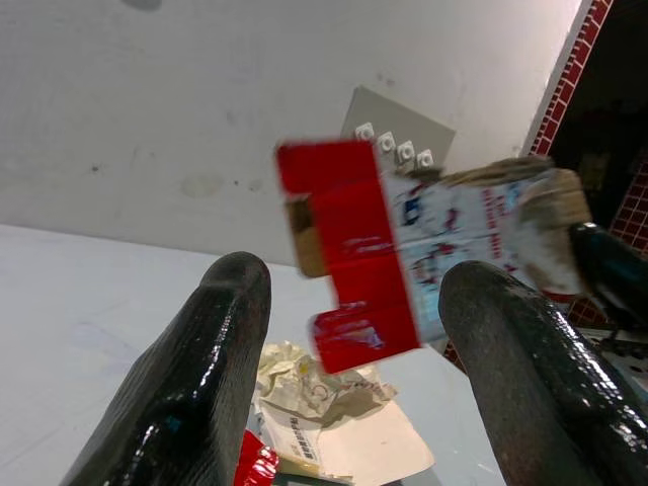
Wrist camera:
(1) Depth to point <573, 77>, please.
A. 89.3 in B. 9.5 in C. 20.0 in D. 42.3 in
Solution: D
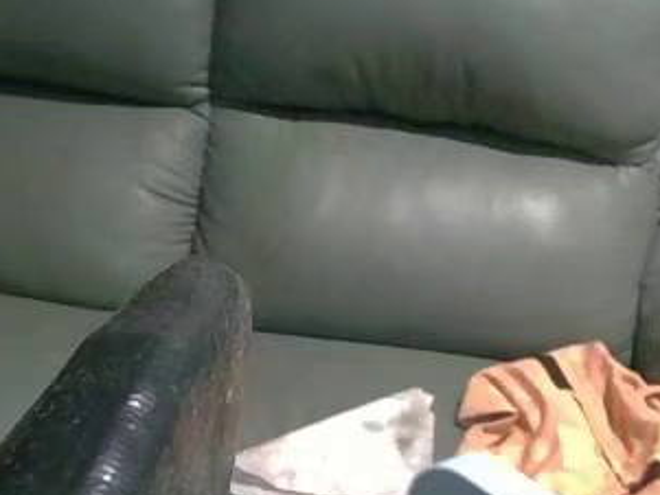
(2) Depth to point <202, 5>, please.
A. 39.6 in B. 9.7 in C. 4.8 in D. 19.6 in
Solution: A
